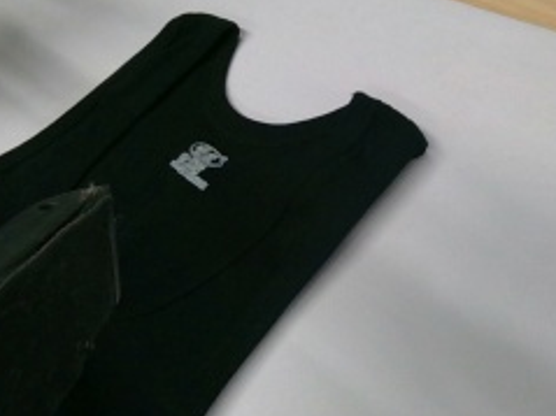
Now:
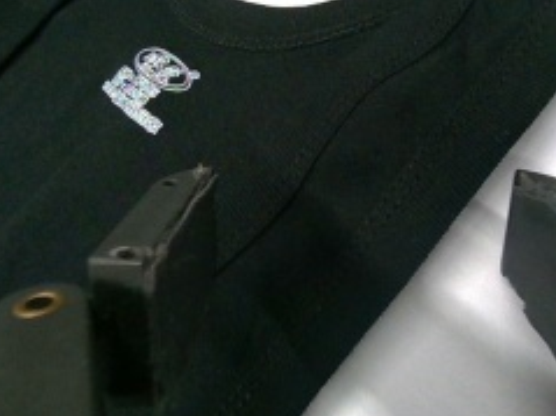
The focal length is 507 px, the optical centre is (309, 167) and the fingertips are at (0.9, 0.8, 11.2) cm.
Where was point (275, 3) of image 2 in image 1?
[269, 121]
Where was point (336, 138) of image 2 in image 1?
[298, 194]
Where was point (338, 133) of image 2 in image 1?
[299, 191]
